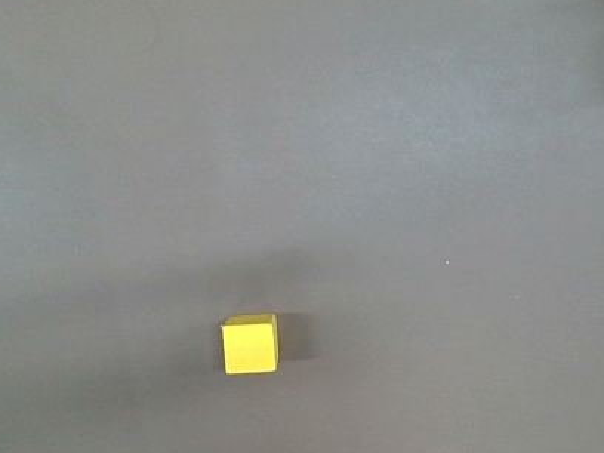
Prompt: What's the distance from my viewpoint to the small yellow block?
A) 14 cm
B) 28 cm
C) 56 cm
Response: C

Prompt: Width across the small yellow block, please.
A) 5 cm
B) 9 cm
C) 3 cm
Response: A

